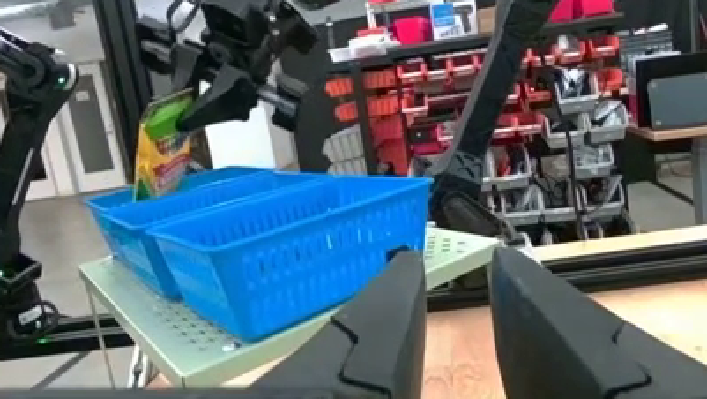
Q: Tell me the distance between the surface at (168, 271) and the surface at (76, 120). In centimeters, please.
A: around 522.5 centimeters
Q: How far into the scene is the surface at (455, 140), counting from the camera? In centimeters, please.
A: around 66.4 centimeters
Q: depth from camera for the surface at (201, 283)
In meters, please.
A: around 0.317 meters
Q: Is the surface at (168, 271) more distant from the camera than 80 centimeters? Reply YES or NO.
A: NO
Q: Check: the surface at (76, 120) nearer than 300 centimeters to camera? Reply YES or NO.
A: NO
